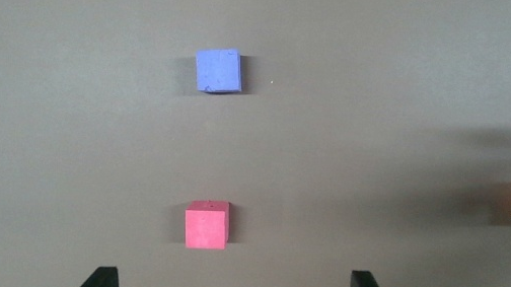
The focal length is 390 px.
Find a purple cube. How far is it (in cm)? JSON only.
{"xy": [217, 64], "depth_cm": 56.9}
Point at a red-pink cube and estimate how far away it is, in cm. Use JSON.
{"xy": [206, 216], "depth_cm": 59.0}
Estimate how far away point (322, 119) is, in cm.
63.1
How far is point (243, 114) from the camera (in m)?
0.633
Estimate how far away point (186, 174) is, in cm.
64.3
